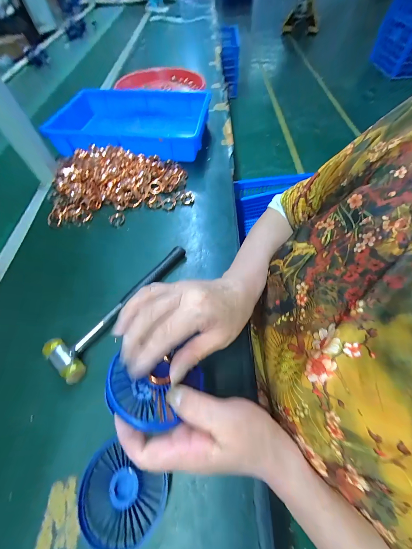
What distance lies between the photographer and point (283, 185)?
1.039 m

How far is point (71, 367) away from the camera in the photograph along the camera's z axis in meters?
0.271

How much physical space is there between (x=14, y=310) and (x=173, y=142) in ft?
1.396

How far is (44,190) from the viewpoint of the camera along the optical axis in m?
0.477

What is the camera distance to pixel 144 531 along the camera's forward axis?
20.2 cm

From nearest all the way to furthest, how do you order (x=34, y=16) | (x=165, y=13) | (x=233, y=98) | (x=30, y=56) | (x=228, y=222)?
(x=228, y=222)
(x=30, y=56)
(x=34, y=16)
(x=165, y=13)
(x=233, y=98)

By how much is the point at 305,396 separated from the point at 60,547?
0.913 feet

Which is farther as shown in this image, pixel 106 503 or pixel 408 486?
pixel 106 503

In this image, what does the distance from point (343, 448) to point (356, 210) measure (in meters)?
0.189

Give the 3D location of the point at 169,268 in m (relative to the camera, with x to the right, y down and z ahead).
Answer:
(-0.060, -0.009, 0.353)

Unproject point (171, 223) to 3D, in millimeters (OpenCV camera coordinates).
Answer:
(-67, -100, 421)

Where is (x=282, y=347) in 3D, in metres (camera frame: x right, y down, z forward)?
(0.080, 0.076, 0.225)

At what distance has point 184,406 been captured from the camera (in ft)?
0.548

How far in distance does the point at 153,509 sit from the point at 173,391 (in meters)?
0.135

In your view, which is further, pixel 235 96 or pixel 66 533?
pixel 235 96

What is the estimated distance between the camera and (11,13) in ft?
3.094

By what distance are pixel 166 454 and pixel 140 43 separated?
1.950 metres

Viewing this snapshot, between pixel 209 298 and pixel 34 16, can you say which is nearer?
pixel 209 298

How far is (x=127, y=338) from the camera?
0.190 meters

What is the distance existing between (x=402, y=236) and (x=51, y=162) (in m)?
0.631

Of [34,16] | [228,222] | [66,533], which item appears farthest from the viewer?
[34,16]

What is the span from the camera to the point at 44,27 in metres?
1.008

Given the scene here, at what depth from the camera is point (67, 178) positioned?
0.454m
